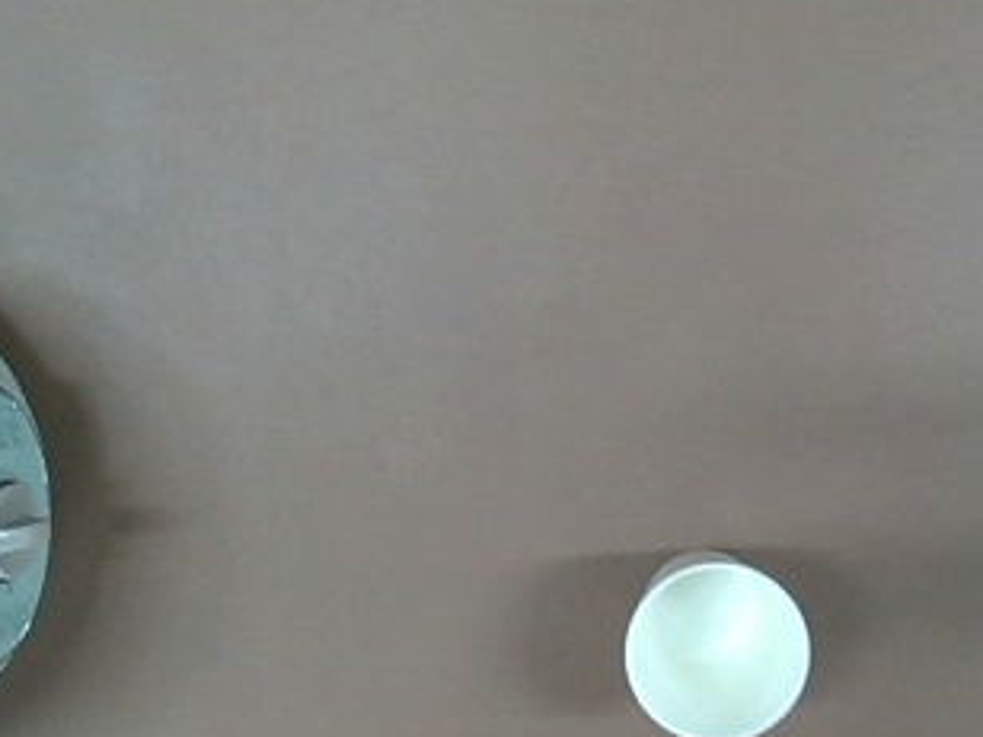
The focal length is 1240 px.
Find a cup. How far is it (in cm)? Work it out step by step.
Pixel: (713, 639)
Edge pixels: (637, 613), (800, 695)
Span in the image = √((800 − 637)² + (695 − 613)²) = 182 px
True span ≈ 7.6 cm
Depth = focal length × true span ÷ span in the image = 1240 × 7.6 ÷ 182 = 51.8 cm
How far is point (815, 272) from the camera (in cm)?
59.1
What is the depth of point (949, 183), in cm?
59.2
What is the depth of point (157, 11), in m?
0.564
